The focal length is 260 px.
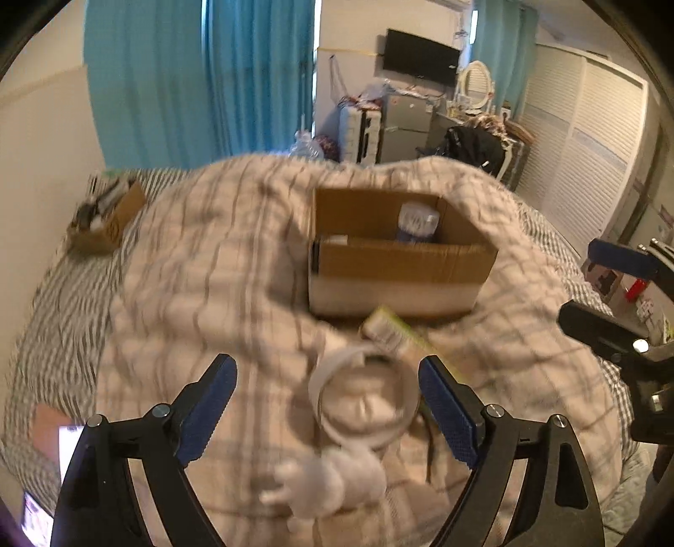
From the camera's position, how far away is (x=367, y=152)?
189.3cm

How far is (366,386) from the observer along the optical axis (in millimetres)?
186

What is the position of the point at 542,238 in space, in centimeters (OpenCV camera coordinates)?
(45.4, -10.1, 40.2)

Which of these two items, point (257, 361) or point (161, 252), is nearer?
point (257, 361)

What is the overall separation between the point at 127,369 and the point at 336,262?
0.272 meters

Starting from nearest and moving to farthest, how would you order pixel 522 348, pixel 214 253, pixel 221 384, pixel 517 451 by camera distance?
pixel 517 451 → pixel 221 384 → pixel 522 348 → pixel 214 253

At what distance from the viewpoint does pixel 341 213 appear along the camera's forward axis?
40.2cm

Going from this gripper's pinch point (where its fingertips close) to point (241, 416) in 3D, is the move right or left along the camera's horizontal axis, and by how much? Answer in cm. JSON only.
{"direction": "left", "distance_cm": 6.5}

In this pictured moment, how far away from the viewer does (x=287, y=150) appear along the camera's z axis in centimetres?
218.8

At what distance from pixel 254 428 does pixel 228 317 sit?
0.113m

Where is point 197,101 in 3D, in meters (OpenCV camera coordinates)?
(-1.000, -1.411, 1.400)

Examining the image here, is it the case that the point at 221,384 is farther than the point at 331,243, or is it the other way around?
the point at 331,243

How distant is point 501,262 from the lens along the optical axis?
0.340 m

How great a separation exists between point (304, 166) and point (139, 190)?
0.457 meters

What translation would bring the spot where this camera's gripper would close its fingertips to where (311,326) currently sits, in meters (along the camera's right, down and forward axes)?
(-0.018, 0.007, 0.141)

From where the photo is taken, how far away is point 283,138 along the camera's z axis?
2.098m

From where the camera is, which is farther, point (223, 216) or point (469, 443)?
point (223, 216)

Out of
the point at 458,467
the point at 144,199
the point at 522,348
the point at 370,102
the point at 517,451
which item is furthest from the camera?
the point at 370,102

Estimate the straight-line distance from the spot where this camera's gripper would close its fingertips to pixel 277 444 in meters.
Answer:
0.090

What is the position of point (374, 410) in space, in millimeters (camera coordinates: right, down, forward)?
(34, 93, 176)

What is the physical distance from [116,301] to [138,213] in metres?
0.329

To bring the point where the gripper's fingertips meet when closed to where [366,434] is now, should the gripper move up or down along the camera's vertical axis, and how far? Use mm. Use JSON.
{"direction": "down", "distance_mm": 77}

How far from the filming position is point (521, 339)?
231mm

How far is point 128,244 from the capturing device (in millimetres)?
431

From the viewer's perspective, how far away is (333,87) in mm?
1780

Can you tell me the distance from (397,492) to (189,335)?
0.228m

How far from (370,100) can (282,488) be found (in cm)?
241.1
